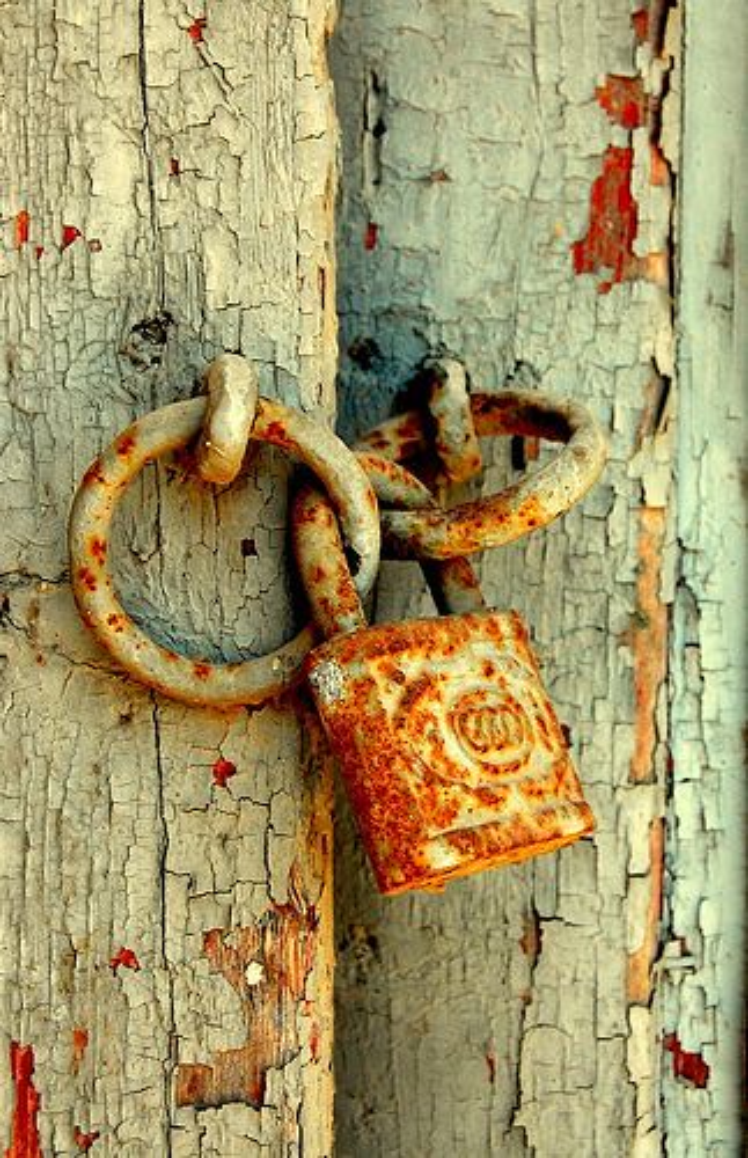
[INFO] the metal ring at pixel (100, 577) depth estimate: 0.468 metres.
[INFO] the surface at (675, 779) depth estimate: 0.549 metres.
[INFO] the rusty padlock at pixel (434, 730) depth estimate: 0.474 metres.
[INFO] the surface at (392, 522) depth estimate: 0.496 metres.
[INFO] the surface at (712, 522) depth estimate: 0.556 metres.
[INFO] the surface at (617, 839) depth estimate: 0.539 metres.
